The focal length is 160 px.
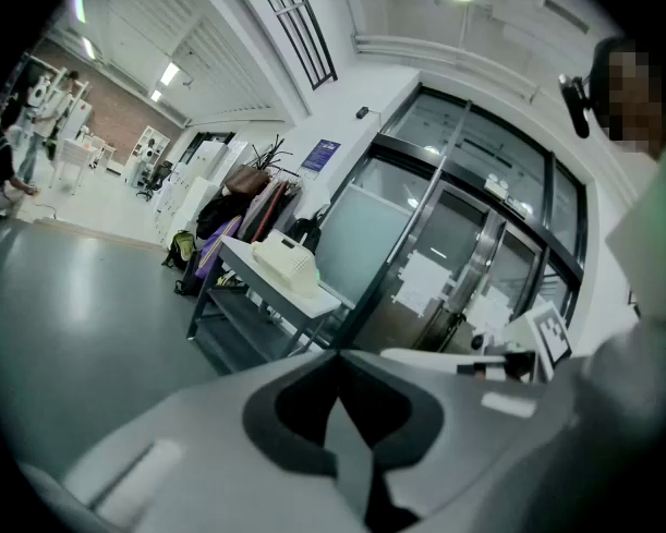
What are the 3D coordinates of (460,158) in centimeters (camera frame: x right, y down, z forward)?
(163.4, -139.8, 156.0)

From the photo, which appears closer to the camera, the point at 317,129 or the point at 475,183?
the point at 475,183

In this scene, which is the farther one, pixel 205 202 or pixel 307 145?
pixel 307 145

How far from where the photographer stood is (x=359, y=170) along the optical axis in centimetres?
197.1

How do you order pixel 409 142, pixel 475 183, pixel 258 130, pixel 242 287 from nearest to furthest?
pixel 242 287 → pixel 475 183 → pixel 409 142 → pixel 258 130

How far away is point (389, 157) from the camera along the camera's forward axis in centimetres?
188.2

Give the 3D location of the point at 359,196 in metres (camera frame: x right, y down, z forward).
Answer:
(0.320, -0.859, 1.911)

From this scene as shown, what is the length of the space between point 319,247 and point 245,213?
0.909 meters

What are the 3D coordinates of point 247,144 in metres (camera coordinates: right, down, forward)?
(-1.076, -1.547, 1.661)

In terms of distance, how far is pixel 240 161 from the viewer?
171.9 centimetres

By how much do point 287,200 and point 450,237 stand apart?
68.85 inches

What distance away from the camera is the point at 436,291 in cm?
150.8

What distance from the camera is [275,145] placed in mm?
1382

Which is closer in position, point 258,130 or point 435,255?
point 435,255

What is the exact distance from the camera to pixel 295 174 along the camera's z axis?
1578 millimetres

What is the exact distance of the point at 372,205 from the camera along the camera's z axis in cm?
185.1

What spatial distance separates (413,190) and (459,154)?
88.0cm

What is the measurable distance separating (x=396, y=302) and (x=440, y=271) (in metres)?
0.571

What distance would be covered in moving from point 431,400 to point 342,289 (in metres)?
1.789

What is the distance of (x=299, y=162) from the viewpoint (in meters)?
1.771

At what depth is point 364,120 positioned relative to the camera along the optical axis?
164.7 centimetres

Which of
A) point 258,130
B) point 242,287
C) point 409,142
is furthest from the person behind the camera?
point 258,130

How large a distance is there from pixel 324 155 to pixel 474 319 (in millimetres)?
2434
